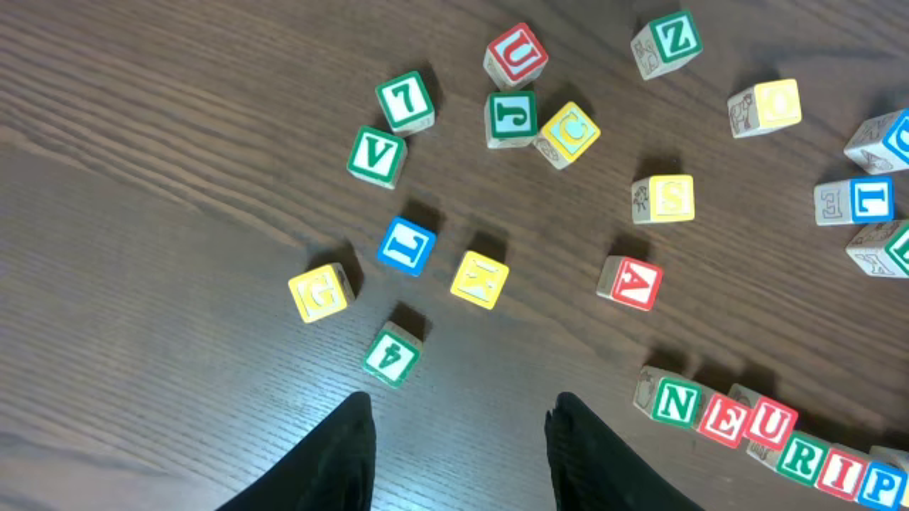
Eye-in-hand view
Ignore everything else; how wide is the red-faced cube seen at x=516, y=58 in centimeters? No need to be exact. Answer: 4
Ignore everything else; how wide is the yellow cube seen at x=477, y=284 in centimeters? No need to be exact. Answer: 3
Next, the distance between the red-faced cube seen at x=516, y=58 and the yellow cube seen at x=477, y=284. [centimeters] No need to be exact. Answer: 15
